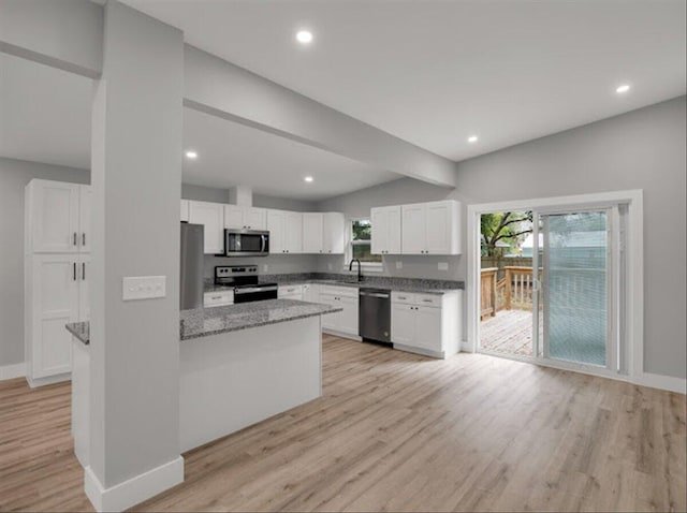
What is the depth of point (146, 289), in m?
1.889
